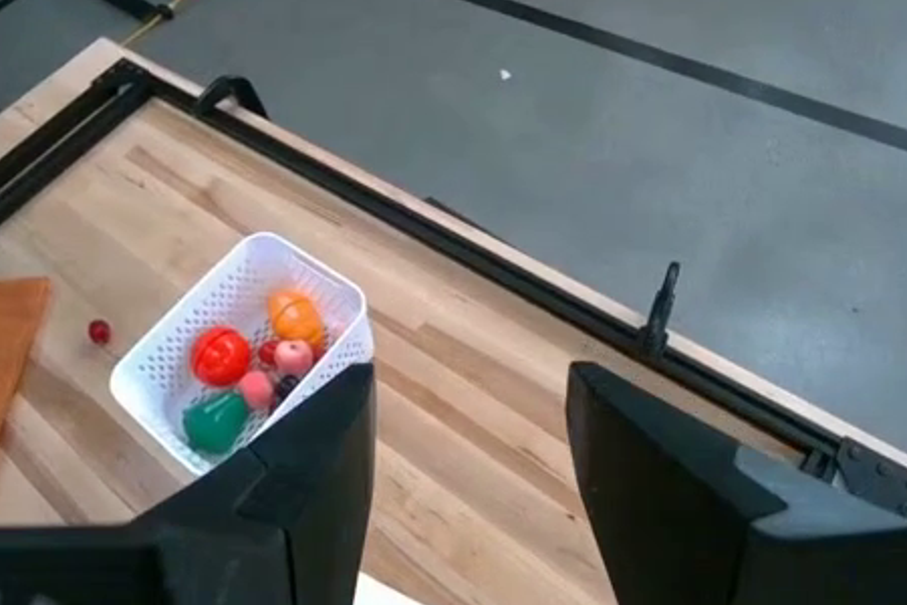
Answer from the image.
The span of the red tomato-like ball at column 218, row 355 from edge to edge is 2.1 in.
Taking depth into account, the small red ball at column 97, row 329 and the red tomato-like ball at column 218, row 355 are 6.7 in apart.
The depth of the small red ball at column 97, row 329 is 26.2 in.
